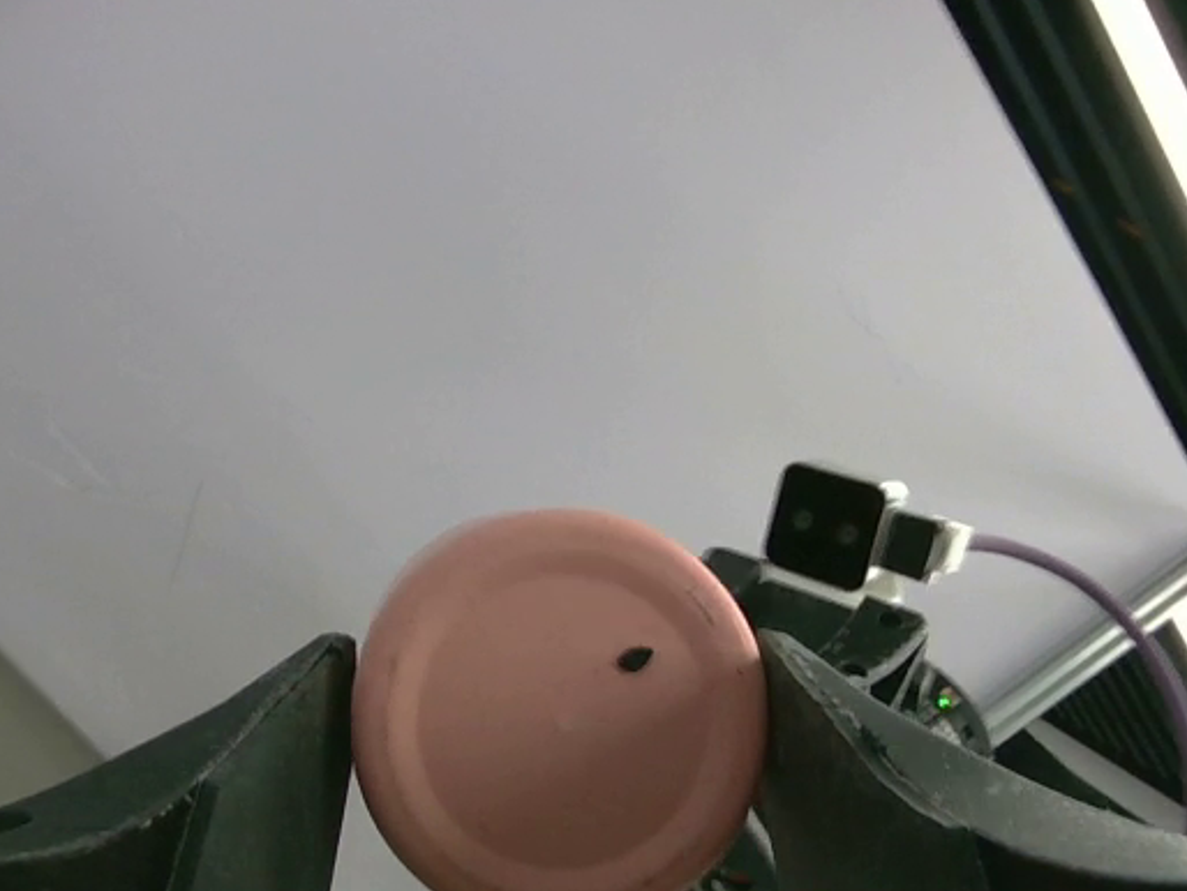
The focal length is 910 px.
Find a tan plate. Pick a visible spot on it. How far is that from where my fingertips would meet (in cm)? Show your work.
Where the fingertips would meet: at (553, 656), depth ≈ 14.9 cm
Tan plate: at (560, 716), depth ≈ 12.9 cm
Ahead = object depth - fingertip depth = 12.9 - 14.9 = -2.0 cm
Right of the fingertips ≈ 0.1 cm
Down from the fingertips ≈ 0.6 cm
Distance = √(ahead² + right² + down²) = √((-2.0)² + 0.1² + 0.6²) = 2.1 cm
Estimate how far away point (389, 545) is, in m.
0.757
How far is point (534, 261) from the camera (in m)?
0.722
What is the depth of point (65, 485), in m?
0.716
